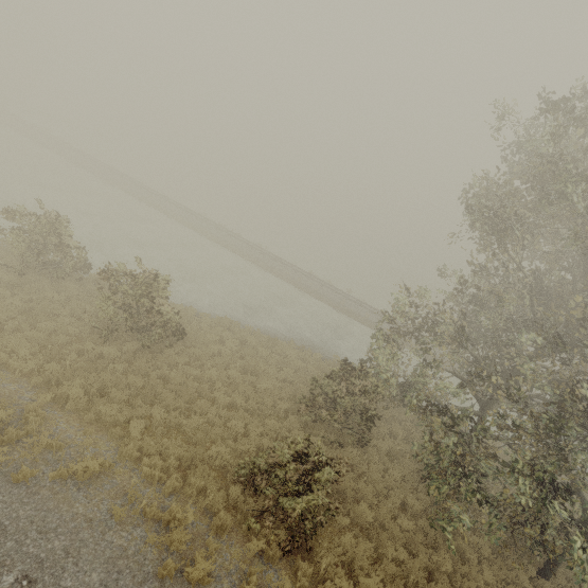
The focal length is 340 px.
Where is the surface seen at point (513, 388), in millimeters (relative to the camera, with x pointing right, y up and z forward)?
(6253, -2691, 9322)

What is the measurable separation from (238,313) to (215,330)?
4833 mm

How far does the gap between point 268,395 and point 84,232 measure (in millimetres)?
18062

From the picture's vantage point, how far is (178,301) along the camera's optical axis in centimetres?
1941

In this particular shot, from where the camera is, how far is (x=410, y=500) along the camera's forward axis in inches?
448

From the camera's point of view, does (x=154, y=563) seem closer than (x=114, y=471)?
Yes

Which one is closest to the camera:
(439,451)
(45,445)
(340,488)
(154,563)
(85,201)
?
(154,563)

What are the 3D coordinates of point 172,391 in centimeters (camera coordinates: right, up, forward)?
(-433, -350, 1222)

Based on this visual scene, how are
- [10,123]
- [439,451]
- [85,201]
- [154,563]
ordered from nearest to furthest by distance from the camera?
1. [154,563]
2. [439,451]
3. [85,201]
4. [10,123]

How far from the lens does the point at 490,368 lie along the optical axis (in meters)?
12.8

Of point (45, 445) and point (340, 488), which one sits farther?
point (340, 488)

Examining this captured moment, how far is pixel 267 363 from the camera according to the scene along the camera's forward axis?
1697cm

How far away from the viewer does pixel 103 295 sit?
12.0 meters

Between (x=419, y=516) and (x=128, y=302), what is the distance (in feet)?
40.8

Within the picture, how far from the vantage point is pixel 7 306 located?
11917mm

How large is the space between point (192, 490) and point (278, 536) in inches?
102

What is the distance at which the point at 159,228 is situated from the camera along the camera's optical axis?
105 feet

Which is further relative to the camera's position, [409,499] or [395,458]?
[395,458]

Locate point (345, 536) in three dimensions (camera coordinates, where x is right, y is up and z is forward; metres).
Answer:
(1.45, -6.75, 9.18)
